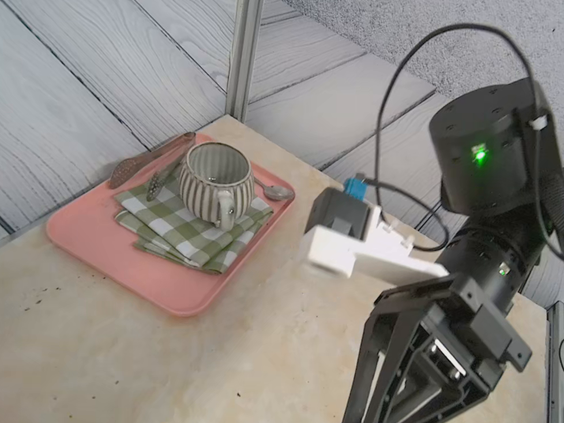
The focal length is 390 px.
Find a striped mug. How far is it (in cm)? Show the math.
Pixel: (223, 204)
Opposite edges: (198, 217), (234, 148)
Size in pixels = √((234 - 198)² + (217 - 148)²) = 78 px
True size ≈ 10.6 cm
Depth = focal length · true size / size in pixels = 390 · 10.6 / 78 = 53.0 cm
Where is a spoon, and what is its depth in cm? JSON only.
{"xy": [277, 192], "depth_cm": 63.3}
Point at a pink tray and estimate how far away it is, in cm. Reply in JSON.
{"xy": [85, 231], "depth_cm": 48.1}
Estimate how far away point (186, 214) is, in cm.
54.0
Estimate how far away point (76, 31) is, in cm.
43.2
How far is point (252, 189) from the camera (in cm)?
55.2
